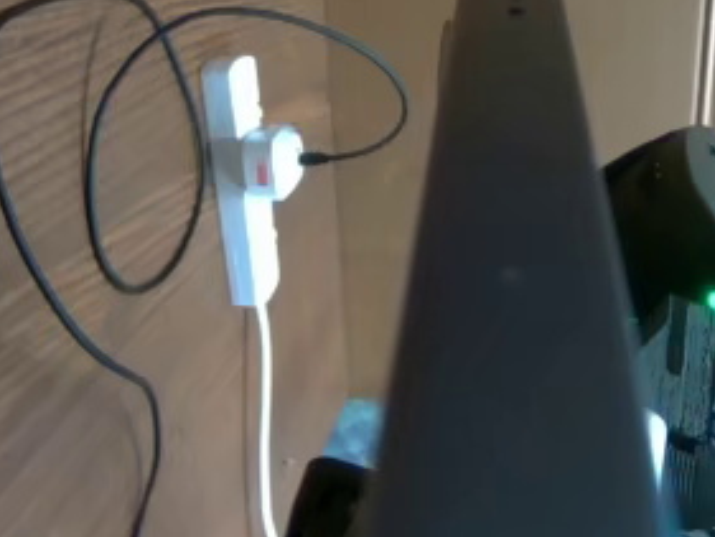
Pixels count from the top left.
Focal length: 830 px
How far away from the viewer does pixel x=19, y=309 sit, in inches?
17.0
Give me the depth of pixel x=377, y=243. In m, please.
1.038
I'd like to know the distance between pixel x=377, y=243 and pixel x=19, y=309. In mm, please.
638
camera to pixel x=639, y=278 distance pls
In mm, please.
218
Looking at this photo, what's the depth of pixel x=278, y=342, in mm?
829
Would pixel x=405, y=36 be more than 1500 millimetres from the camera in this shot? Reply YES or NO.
NO
